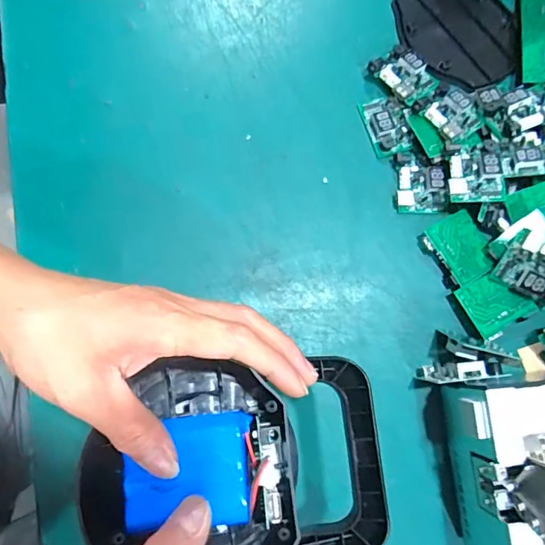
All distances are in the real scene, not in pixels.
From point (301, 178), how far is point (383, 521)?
27.2 cm

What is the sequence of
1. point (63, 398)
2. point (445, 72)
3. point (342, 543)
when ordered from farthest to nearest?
point (445, 72) → point (342, 543) → point (63, 398)

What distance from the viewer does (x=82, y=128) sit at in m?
0.415

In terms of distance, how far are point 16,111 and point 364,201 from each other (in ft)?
1.050

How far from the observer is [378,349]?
398 mm

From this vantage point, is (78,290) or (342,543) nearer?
(78,290)

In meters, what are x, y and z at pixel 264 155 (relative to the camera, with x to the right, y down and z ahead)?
(-0.007, -0.105, 0.425)

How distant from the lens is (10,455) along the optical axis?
0.387m

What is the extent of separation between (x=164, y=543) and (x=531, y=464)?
0.226m

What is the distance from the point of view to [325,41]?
1.506 ft

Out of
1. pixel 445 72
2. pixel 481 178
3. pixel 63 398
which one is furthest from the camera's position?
pixel 445 72

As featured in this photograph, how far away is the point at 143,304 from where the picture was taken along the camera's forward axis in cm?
23.8

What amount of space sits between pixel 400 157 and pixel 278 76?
0.139 meters

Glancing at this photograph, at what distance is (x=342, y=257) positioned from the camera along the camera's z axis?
40.6 centimetres

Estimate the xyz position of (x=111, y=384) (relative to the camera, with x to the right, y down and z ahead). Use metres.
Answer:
(-0.079, 0.055, 0.230)

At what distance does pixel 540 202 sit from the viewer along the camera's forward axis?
399mm

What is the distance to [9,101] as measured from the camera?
1.370 ft

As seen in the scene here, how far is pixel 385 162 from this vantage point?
1.413 feet

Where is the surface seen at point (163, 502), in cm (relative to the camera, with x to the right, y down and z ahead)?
(-5.8, 12.2, 24.9)

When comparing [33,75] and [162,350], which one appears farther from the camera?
[33,75]

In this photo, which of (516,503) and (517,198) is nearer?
(516,503)

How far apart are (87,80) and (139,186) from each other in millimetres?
116

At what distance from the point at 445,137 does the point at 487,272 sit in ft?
0.396
